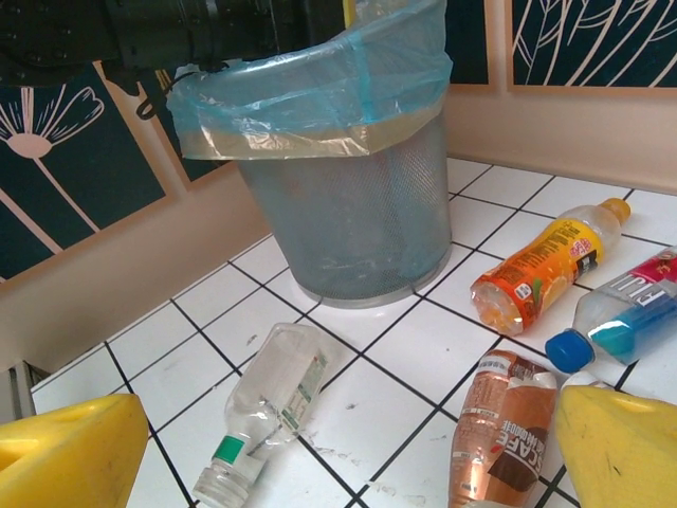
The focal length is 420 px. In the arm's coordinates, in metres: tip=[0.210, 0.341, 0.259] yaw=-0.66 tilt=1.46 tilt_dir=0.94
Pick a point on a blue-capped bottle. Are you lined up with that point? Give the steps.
Blue-capped bottle: pixel (624, 318)
Where the gripper would land if lowered vertically: below the picture
Error right in the picture ≈ 0.179 m
Error up in the picture ≈ 0.187 m
Picture right, in the arm's axes = (cos(yaw), sin(yaw)) = (cos(-0.66), sin(-0.66)) = (0.790, -0.613)
Picture up, in the arm's axes = (-sin(yaw), cos(yaw)) = (0.613, 0.790)
Move = error right × picture right + error up × picture up = 0.179 × (0.790, -0.613) + 0.187 × (0.613, 0.790) = (0.256, 0.038) m
Target = tip + move = (0.210, 0.341) + (0.256, 0.038) = (0.466, 0.379) m
Distance to move = √(0.256² + 0.038²) = 0.259 m
Lined up (within 0.02 m)? 0.259 ≥ 0.02, so no
